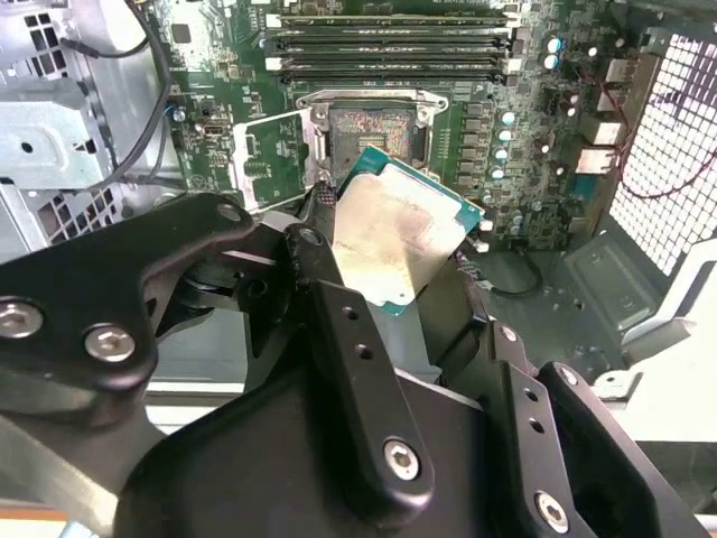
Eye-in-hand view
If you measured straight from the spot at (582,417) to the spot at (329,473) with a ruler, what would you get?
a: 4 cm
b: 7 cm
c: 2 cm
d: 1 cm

b: 7 cm

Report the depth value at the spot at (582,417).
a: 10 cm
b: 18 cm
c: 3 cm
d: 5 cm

a: 10 cm

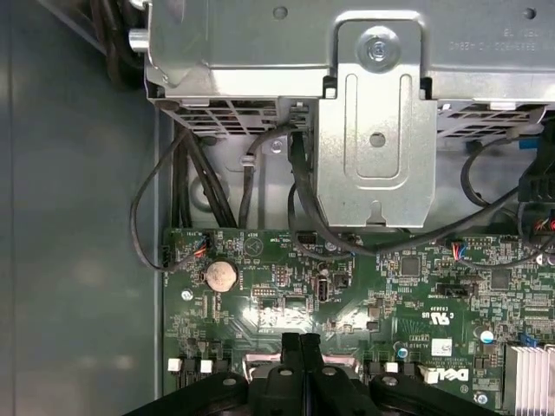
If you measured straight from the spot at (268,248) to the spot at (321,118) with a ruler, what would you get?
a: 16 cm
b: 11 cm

b: 11 cm

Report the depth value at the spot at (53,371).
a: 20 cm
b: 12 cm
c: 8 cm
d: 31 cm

b: 12 cm

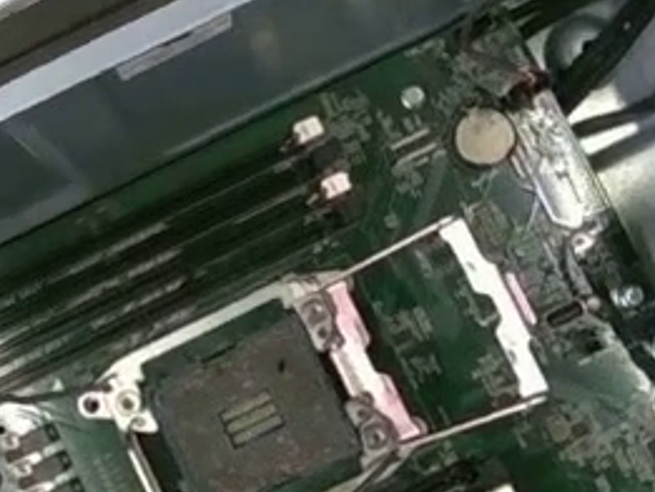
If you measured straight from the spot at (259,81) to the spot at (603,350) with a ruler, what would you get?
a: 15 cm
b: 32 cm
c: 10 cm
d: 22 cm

a: 15 cm

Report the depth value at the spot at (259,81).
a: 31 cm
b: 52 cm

a: 31 cm

